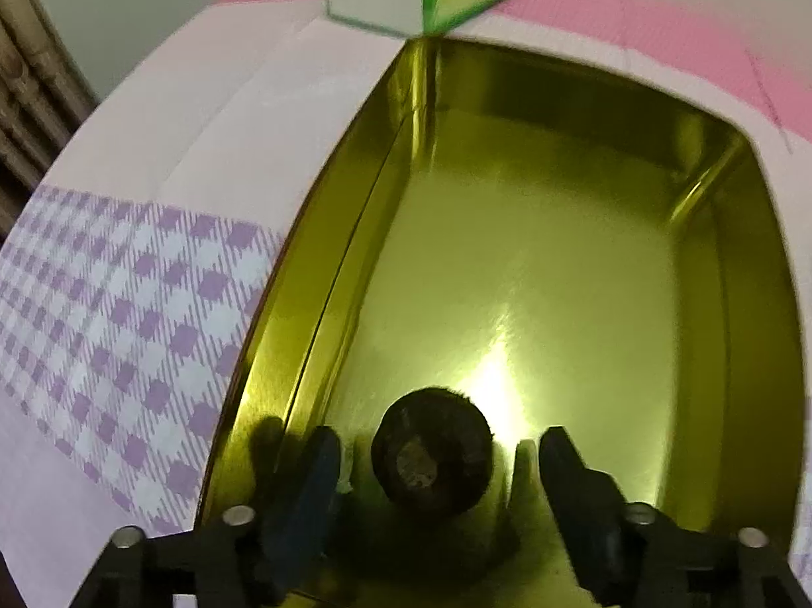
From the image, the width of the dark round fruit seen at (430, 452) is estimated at 3.6 centimetres.
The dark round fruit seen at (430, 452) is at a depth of 11.2 centimetres.
